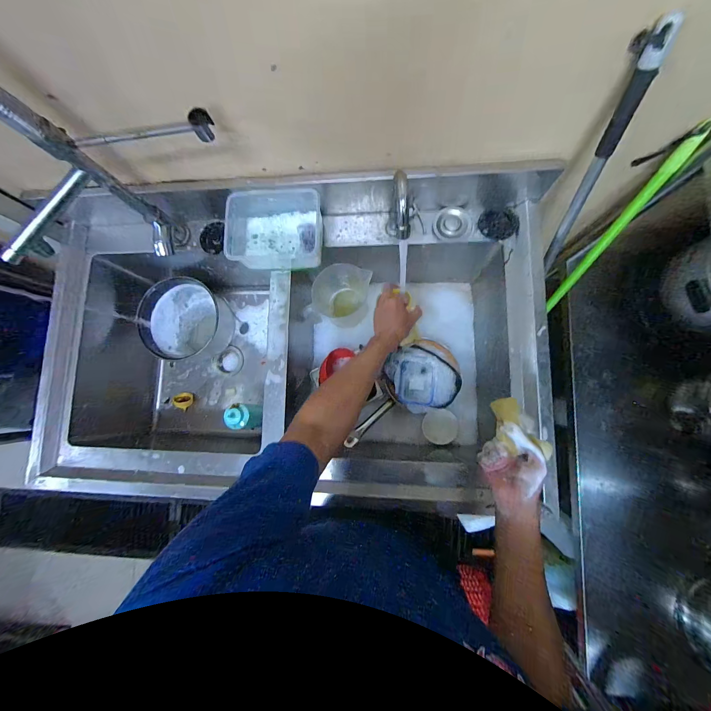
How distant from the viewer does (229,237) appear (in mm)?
684

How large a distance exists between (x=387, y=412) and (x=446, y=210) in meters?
0.538

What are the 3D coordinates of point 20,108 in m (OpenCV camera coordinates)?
(-0.499, -0.368, 0.446)

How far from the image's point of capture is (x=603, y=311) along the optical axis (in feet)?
2.704

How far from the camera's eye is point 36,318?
115.5cm

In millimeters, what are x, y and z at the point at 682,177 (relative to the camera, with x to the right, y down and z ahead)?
(604, -329, 553)

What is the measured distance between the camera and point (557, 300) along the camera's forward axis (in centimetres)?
79.2

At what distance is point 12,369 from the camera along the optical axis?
1.128 metres

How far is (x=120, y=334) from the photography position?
0.947 metres

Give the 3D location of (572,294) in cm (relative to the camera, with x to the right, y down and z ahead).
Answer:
(62.2, -17.4, 85.8)

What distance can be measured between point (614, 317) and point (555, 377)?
218mm

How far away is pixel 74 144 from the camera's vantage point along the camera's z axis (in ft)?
1.704

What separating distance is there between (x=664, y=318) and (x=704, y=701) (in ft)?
2.974

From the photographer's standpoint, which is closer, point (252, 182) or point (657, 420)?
point (252, 182)

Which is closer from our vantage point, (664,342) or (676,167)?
(676,167)

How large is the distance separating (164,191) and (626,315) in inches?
47.19

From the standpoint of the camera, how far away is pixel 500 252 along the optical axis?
0.686m

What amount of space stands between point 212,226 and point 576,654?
1.507 metres

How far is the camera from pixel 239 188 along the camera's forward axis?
66.8 cm

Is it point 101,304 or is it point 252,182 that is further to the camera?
point 101,304

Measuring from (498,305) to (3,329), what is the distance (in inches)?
62.03
